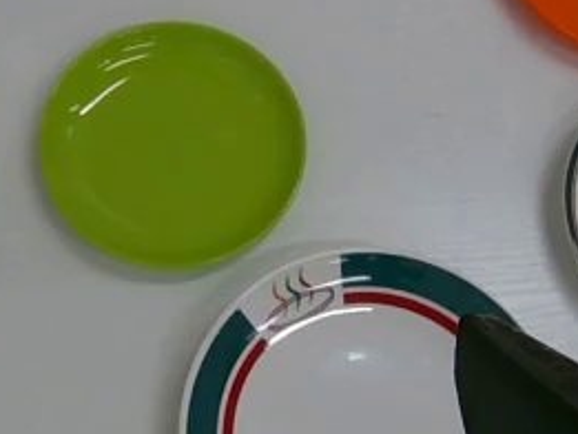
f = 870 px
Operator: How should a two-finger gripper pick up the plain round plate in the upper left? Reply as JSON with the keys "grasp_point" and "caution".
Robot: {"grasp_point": "Pinch the raised rim, with one finger inside and one outside", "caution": "The surface looks glossy and may be slippery, so grip firmly and lift slowly"}
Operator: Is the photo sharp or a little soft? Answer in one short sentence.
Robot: The photo is a little soft and lacks fine detail.
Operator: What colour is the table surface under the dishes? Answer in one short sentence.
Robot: The table surface is white or pale grey.
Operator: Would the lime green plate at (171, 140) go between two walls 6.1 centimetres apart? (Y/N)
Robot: N.
